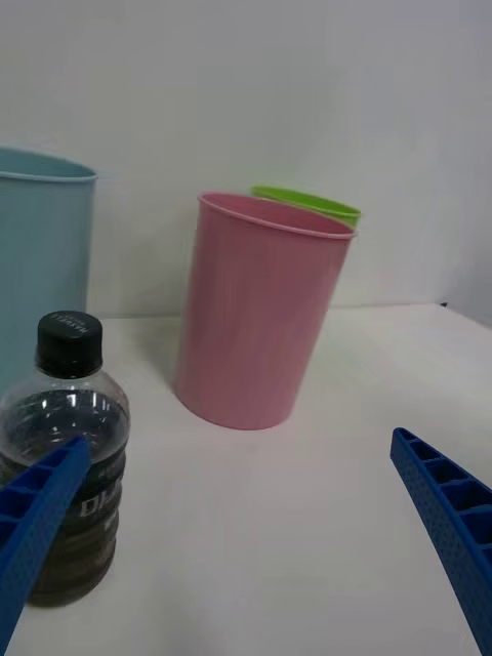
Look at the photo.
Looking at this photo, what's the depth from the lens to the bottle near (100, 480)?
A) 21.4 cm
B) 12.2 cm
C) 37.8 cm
A
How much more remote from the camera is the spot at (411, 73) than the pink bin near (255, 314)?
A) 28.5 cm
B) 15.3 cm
A
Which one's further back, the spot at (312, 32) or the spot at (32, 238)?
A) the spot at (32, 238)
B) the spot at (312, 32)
B
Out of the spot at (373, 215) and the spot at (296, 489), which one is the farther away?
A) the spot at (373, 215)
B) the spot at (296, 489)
A
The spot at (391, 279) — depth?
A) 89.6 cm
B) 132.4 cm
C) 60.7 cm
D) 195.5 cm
A
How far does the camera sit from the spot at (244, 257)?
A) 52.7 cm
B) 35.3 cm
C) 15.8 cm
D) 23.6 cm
B
